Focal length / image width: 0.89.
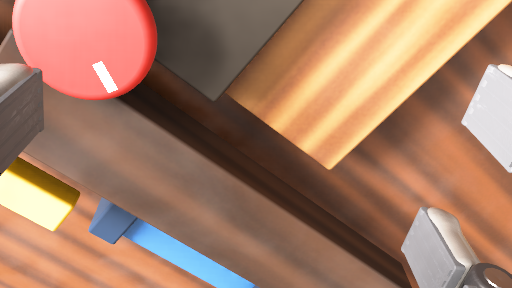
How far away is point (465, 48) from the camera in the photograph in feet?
0.833

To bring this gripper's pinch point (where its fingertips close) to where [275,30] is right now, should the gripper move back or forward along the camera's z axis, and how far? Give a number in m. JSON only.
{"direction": "forward", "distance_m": 0.047}

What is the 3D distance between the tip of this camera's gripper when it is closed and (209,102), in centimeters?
12.1

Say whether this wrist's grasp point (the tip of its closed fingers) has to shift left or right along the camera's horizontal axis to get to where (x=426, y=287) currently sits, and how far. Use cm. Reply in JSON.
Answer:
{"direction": "right", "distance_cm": 5.7}

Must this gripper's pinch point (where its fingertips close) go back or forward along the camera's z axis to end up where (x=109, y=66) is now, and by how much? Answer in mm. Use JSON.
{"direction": "forward", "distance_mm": 27}

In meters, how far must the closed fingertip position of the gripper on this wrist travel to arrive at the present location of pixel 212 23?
0.067

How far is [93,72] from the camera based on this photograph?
17.5 cm

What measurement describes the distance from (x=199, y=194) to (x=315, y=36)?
94 mm

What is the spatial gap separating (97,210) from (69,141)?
0.082 metres

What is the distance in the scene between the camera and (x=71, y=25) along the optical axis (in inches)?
6.52

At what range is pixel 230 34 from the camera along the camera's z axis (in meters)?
0.194

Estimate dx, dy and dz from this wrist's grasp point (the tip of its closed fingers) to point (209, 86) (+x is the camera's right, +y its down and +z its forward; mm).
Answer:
(-19, -22, 58)

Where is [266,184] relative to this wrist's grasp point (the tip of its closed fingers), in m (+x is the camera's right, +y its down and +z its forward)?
(0.007, 0.024, 0.090)

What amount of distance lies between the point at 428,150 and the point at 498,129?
165 millimetres

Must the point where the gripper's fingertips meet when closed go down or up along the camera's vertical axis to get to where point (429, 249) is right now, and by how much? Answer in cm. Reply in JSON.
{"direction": "down", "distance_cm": 3.8}

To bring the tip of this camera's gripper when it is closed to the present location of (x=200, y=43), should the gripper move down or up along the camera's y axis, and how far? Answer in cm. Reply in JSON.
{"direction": "up", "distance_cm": 4.0}

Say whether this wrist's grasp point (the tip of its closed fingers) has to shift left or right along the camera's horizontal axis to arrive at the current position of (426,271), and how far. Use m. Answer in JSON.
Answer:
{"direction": "right", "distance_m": 0.058}

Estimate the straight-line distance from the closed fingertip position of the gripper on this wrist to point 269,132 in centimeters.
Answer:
12.9

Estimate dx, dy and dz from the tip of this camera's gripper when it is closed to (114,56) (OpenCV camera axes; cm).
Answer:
(-5.2, -3.0, 2.5)

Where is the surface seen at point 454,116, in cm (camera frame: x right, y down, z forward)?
(11.9, -1.7, 27.5)
